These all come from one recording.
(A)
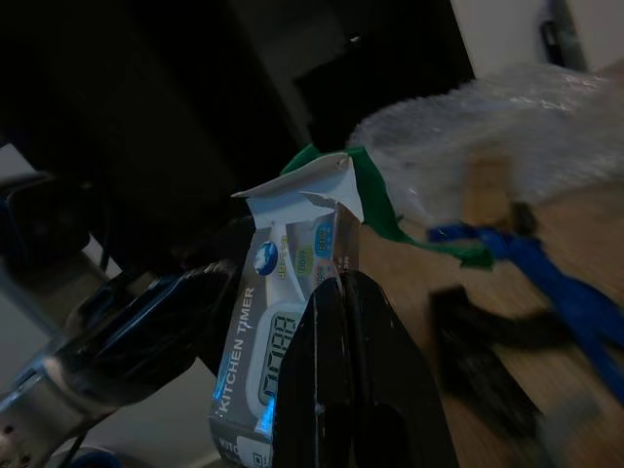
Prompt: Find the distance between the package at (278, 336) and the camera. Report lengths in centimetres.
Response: 12.7 centimetres.

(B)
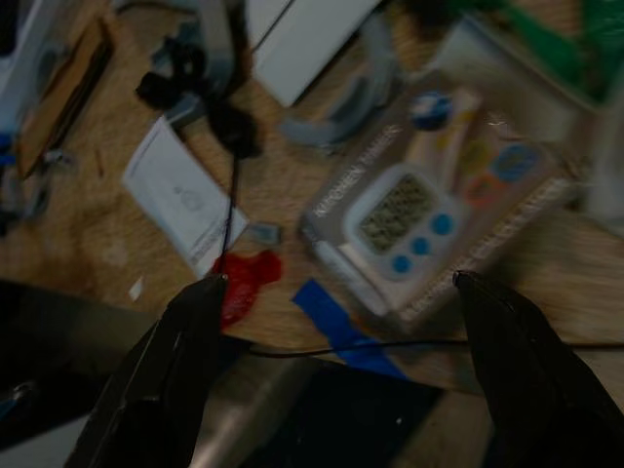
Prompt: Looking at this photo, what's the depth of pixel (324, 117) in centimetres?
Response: 16.7 centimetres.

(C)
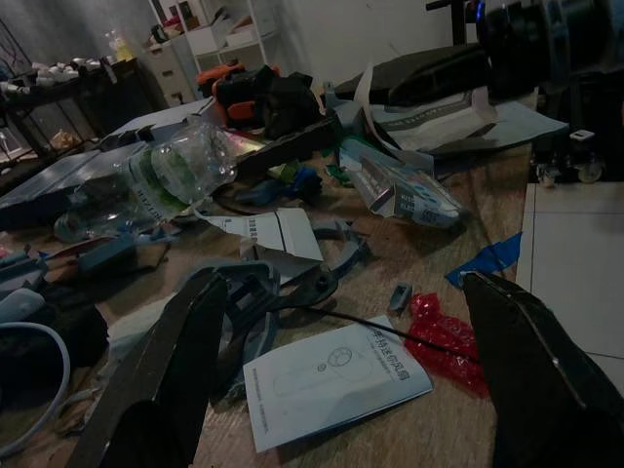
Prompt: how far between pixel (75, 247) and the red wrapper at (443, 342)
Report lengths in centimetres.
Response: 32.9 centimetres.

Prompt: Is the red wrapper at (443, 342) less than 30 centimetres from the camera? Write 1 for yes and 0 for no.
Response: 1

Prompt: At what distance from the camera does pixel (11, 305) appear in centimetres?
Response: 27.6 centimetres.

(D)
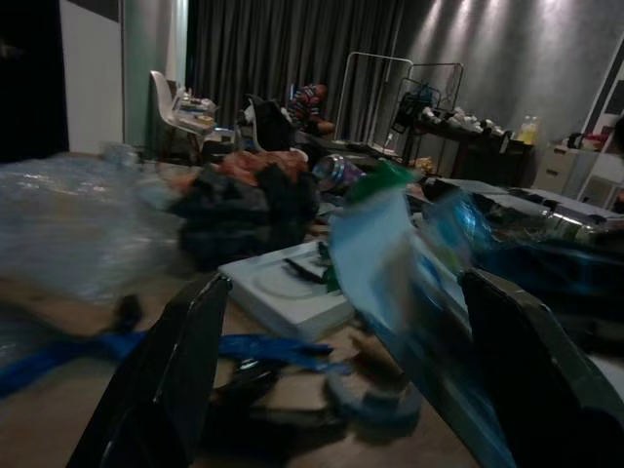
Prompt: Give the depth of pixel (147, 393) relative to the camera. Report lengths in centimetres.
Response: 6.5 centimetres.

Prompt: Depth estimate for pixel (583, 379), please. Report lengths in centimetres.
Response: 6.5 centimetres.

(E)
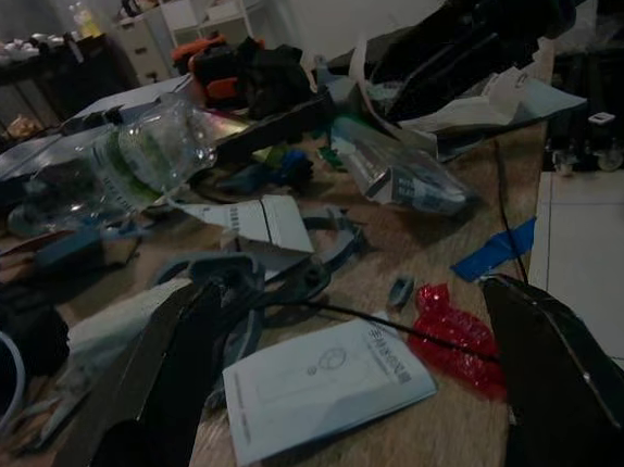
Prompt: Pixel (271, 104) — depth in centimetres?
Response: 46.6 centimetres.

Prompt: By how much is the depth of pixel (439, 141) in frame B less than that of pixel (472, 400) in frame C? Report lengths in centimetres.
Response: 5.0 centimetres.

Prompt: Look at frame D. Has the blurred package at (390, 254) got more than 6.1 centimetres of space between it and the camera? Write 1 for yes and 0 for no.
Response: 1

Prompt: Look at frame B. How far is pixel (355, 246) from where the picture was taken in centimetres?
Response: 14.8 centimetres.

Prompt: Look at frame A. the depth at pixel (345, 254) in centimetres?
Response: 12.8 centimetres.

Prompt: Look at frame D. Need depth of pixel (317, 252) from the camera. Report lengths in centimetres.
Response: 36.0 centimetres.

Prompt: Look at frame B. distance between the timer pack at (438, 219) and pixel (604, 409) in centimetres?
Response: 7.3 centimetres.

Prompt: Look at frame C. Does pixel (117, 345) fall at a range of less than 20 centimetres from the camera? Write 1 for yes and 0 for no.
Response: 0

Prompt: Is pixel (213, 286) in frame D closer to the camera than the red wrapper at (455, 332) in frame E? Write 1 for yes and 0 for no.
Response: 1

